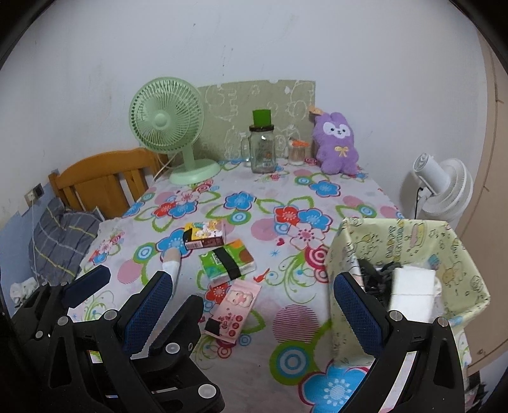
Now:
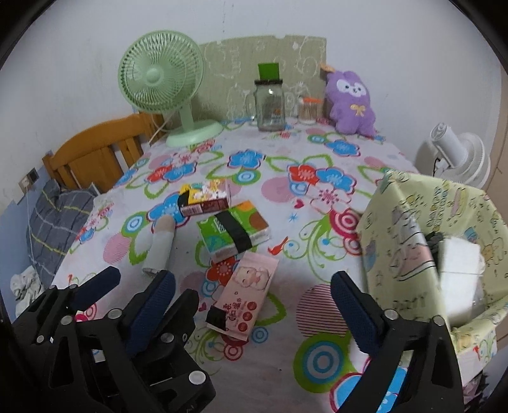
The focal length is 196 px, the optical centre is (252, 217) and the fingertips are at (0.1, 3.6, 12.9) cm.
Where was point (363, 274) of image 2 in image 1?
[328, 297]
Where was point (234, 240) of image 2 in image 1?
[227, 270]
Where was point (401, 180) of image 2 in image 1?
[355, 225]
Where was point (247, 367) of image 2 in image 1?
[234, 363]
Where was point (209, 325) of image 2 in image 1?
[206, 332]
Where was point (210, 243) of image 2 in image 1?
[209, 272]
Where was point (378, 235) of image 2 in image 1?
[335, 268]
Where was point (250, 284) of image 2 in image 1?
[238, 303]
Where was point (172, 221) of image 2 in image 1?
[178, 253]
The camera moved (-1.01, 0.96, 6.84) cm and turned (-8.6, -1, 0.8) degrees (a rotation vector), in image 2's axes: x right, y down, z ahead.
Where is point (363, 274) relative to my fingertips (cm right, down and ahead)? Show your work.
Match in image 1: (328, 297)
Lens distortion: too large to triangulate
Depth: about 18.1 cm
Right of the camera: about 12.0 cm
Down from the camera: about 6.1 cm
Offset = (right, down, depth) - fingertips = (12.0, 6.1, 18.1) - (0.1, 3.6, 12.9) = (11.9, 2.5, 5.2) cm
Between the fingers? no
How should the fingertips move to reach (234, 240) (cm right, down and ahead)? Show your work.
Match in image 1: (227, 270)
Lens distortion: small
Without the rotation = (227, 270) rotated by (8.6, 1, -0.8) degrees = (232, 240)
Shift in x = 232 - 234 = -2 px, too small to triangulate
Depth: about 20.5 cm
Right of the camera = (x - centre x) * depth / focal length = (234 - 252) * 20.5 / 196 = -1.9 cm
Down from the camera = (y - centre y) * depth / focal length = (240 - 217) * 20.5 / 196 = 2.4 cm
Offset = (right, down, depth) - fingertips = (-1.9, 2.4, 20.5) - (0.1, 3.6, 12.9) = (-2.0, -1.2, 7.6) cm
Between the fingers? no
